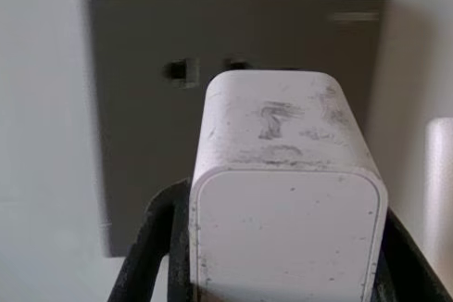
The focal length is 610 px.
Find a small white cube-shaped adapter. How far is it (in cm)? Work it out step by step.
Location: (287, 188)
Edge pixels: (190, 250), (377, 255)
Size in the image = √((377 - 190)² + (255 - 250)²) = 187 px
Real size ≈ 2.9 cm
Distance from the camera = focal length · real size / size in the image = 610 · 2.9 / 187 = 9.5 cm
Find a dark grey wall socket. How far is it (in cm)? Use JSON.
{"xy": [172, 35], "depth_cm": 17.3}
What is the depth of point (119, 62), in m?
0.175
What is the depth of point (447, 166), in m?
0.168
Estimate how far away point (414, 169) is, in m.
0.210
